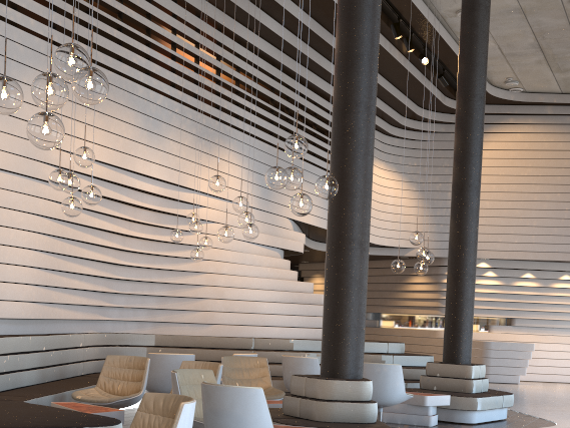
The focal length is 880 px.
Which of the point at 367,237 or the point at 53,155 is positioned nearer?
the point at 367,237

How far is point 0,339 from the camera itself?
8.33 m

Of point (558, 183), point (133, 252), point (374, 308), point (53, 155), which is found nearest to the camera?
point (53, 155)

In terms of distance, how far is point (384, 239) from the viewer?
19.4 m

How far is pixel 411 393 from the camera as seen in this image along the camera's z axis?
10.6m

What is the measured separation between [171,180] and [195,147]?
78 centimetres

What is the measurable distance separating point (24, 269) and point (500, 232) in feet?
41.6

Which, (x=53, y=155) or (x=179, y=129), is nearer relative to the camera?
(x=53, y=155)

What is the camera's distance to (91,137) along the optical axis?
1005 cm

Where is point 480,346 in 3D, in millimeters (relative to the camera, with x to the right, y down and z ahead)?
(4294, 2882, 19223)

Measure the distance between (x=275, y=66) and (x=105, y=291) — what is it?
529 centimetres

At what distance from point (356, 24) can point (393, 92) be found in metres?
9.93

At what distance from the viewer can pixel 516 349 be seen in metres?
19.1

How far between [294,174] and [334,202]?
1.34 metres

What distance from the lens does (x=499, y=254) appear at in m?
19.3

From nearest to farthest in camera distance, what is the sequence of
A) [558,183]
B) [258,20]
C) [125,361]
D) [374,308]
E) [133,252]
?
[125,361]
[133,252]
[258,20]
[558,183]
[374,308]

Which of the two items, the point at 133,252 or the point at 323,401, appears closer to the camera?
the point at 323,401

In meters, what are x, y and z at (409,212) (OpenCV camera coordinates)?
(2.73, -0.01, 19.72)

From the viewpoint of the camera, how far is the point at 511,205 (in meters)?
19.4

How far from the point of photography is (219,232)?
874 centimetres

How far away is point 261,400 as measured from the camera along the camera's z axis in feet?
18.2

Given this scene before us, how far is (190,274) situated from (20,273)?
145 inches

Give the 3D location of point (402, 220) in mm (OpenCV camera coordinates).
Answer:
(2575, 145, 19660)
